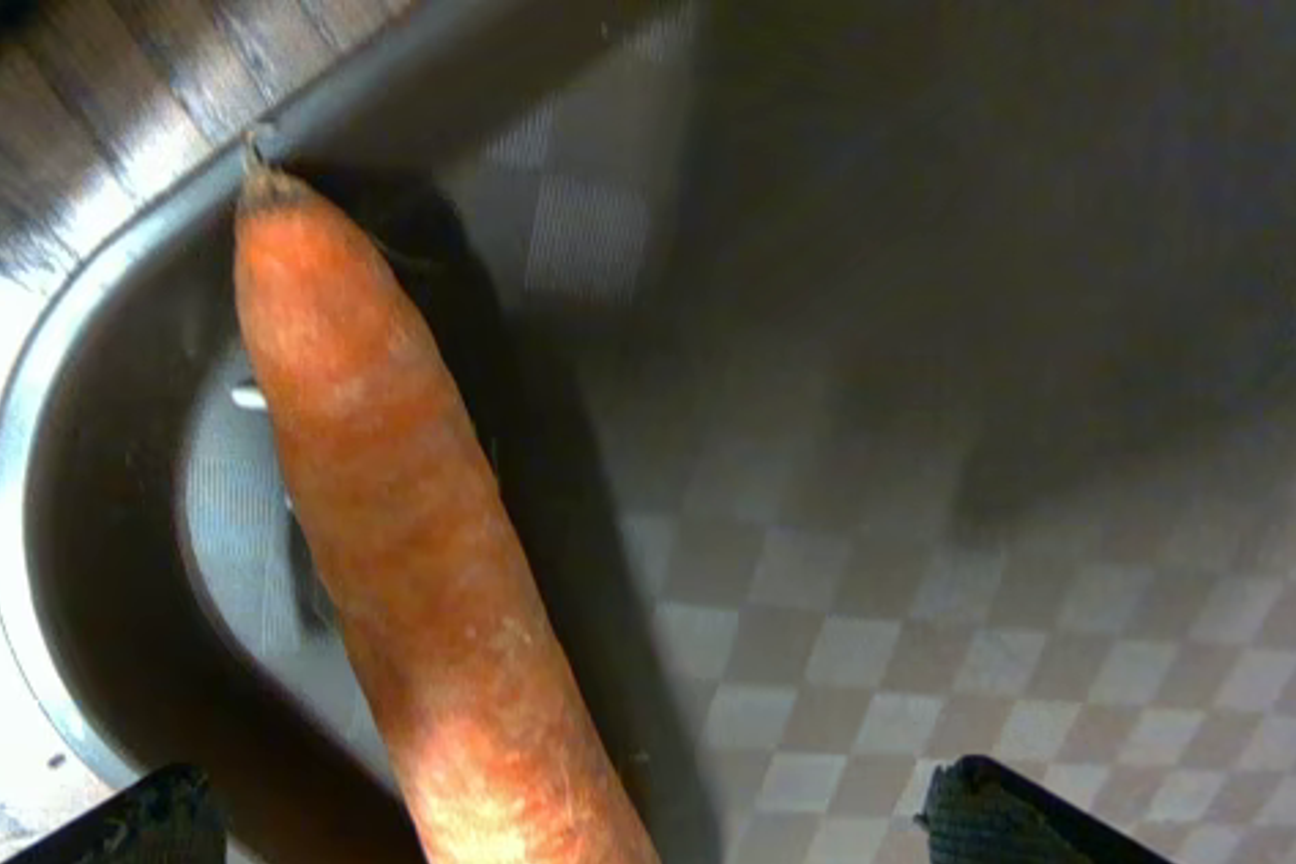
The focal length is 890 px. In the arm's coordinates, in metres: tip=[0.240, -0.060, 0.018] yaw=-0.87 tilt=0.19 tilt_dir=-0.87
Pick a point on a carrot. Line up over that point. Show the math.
Carrot: pixel (529, 829)
Going straight down, the gripper lands at: (561, 807)
Offset right in the image: about -0.004 m
Offset up in the image: about 0.000 m
Image right, in the arm's axes = (cos(yaw), sin(yaw)) = (cos(-0.87), sin(-0.87)) = (0.645, -0.764)
Image up, in the arm's axes = (-sin(yaw), cos(yaw)) = (0.764, 0.645)
Move = offset right * image right + offset up * image up = -0.004 * (0.645, -0.764) + 0.000 * (0.764, 0.645) = (-0.003, 0.003) m
New position = tip + move = (0.240, -0.060) + (-0.003, 0.003) = (0.237, -0.057) m
Length of the move = sqrt((-0.003)^2 + 0.003^2) = 0.004 m
Lined up already (within 0.02 m)? 0.004 < 0.02, so yes
